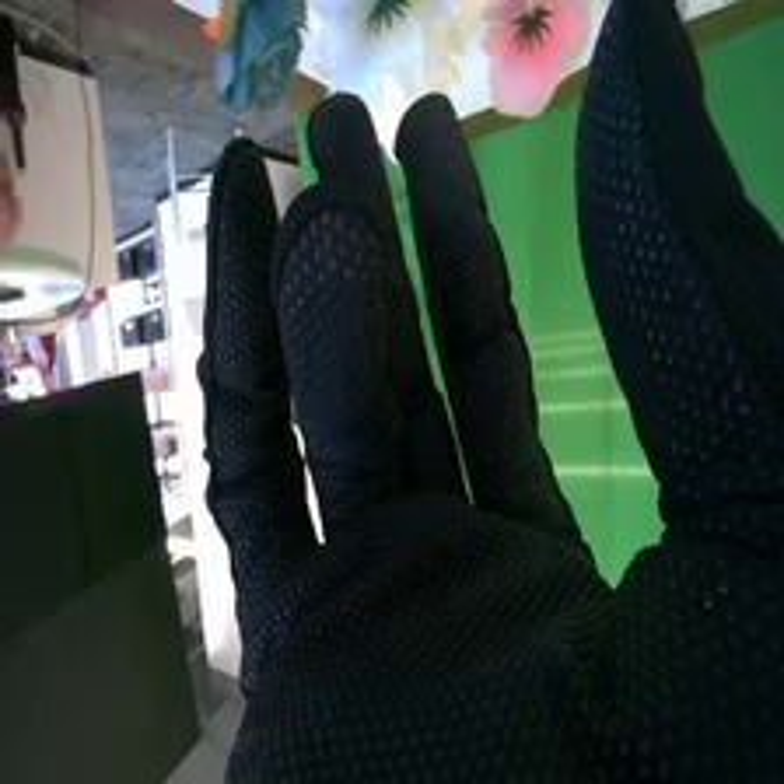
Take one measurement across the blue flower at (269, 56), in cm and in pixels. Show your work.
Actual size ~ 2.7 cm
Endpoints: (218, 56), (299, 56)
Apparent size = 299 - 218 = 81 px
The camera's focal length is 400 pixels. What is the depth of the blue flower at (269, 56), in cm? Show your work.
Depth = focal length * actual size / apparent size = 400 * 2.7 / 81 = 13.3 cm
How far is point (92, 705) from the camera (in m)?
0.530
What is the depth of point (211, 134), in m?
2.618
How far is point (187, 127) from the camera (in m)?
2.481
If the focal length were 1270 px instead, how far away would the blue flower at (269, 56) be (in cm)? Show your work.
Depth = focal length * actual size / apparent size = 1270 * 2.7 / 81 = 42.3 cm
